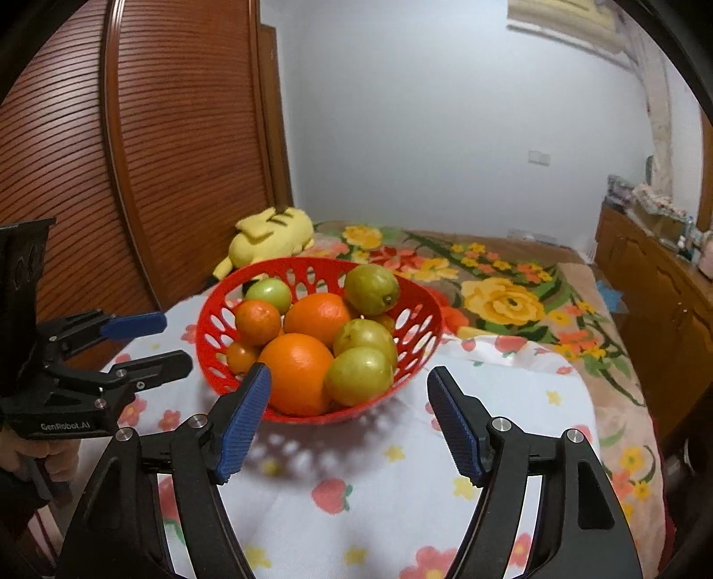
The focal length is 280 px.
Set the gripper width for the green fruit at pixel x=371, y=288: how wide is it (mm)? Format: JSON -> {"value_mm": 55}
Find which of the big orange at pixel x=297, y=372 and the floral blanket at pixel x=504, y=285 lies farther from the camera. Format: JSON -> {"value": "floral blanket"}
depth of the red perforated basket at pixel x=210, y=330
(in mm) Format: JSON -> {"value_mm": 257}
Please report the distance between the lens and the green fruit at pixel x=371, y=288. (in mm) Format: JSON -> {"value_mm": 278}
